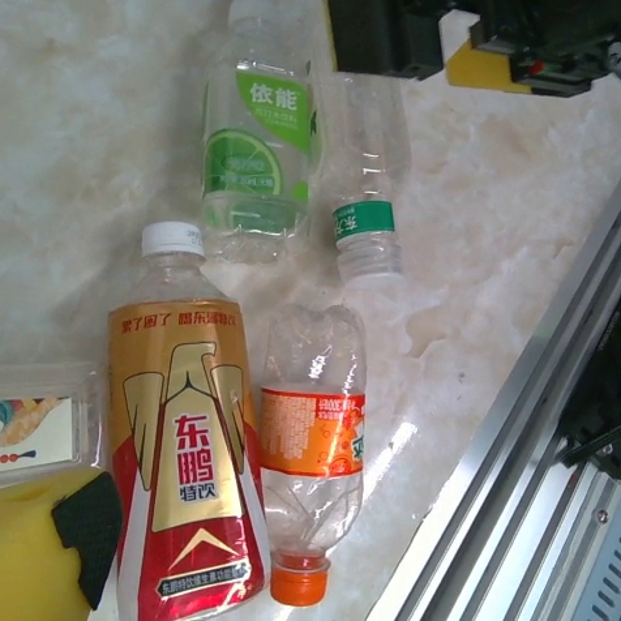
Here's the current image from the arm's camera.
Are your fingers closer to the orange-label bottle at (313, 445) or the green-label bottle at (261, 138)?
My pick is the orange-label bottle.
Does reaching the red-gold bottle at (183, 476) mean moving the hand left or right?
Pretty sure it's left.
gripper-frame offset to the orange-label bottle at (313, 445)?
Move the gripper 30 mm left, 100 mm down and 132 mm forward.
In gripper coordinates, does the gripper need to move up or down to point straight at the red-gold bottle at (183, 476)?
To aim directly at the red-gold bottle at (183, 476), the end effector must shift, in its own frame, down.
